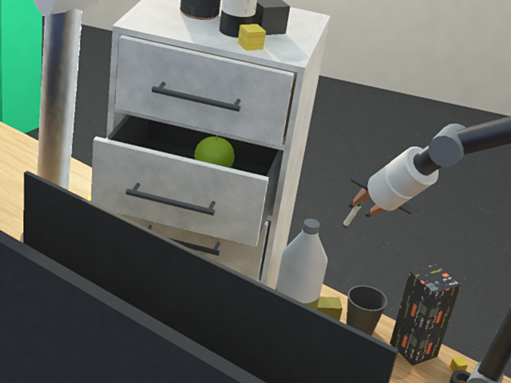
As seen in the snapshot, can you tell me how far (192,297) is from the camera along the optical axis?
1222 millimetres

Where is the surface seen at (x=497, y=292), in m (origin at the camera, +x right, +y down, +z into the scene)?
(0.879, 0.368, 3.207)

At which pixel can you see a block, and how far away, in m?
(458, 364), 1.805 m

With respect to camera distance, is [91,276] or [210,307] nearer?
[210,307]

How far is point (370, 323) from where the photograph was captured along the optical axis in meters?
1.839

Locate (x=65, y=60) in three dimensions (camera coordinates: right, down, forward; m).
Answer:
(-0.338, -0.234, 1.569)

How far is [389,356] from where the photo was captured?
1081 millimetres

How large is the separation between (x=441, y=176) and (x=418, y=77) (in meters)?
0.859

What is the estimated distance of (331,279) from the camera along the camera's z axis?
3.133 metres

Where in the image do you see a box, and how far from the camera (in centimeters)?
(424, 313), 175.5 centimeters

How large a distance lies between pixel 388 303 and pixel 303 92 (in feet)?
5.436

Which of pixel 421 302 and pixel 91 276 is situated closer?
pixel 91 276

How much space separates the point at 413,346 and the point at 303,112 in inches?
21.52

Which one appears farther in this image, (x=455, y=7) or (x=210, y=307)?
(x=455, y=7)

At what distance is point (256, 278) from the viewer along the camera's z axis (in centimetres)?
170.6

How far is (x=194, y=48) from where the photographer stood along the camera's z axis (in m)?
1.514

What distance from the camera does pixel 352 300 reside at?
1.883 meters

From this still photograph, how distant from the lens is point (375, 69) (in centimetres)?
461.4

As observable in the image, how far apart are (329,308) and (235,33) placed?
635 mm
